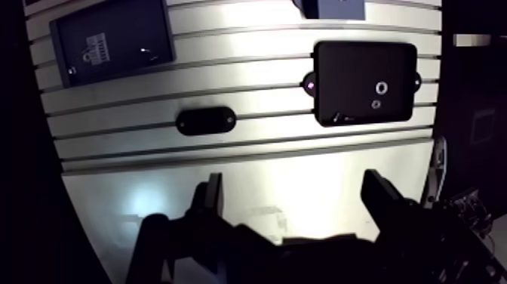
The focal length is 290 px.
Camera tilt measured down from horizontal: 68 deg
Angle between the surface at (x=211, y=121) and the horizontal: 12 deg
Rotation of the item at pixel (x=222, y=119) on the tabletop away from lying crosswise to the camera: 4 deg
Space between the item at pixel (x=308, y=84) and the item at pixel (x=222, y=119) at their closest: 12 cm
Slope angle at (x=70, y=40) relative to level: 3 deg
